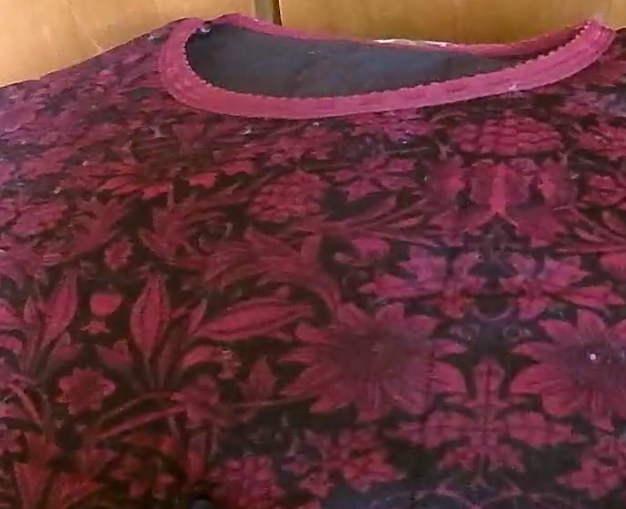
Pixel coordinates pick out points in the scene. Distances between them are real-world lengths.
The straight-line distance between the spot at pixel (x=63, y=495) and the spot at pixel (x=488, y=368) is 99 mm.
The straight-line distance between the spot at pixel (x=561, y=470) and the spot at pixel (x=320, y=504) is 48 mm.
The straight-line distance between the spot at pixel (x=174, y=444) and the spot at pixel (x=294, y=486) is 29 mm.
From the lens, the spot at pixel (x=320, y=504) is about 102 mm away.
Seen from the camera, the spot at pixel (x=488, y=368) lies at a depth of 111 mm.
